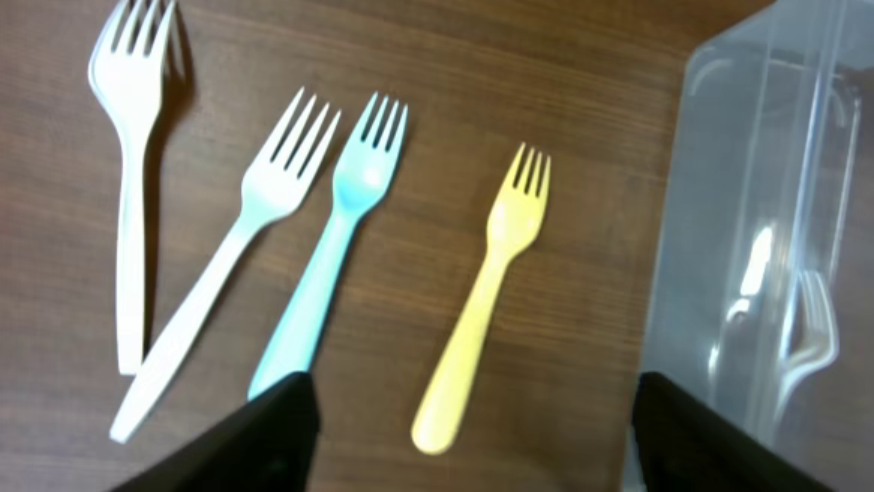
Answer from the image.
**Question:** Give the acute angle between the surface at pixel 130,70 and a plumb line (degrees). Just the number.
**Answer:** 87

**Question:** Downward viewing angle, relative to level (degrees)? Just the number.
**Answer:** 83

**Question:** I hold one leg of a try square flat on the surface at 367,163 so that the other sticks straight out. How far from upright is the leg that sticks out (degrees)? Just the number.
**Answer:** 5

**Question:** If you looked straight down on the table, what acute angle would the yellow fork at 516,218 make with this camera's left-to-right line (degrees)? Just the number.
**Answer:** 68

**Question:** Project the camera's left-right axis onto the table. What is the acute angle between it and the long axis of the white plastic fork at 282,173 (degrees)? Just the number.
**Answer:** 59

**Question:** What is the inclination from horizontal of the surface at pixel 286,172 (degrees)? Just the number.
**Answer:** 5

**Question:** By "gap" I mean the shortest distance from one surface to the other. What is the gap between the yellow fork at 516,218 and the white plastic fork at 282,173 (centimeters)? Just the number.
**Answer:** 8

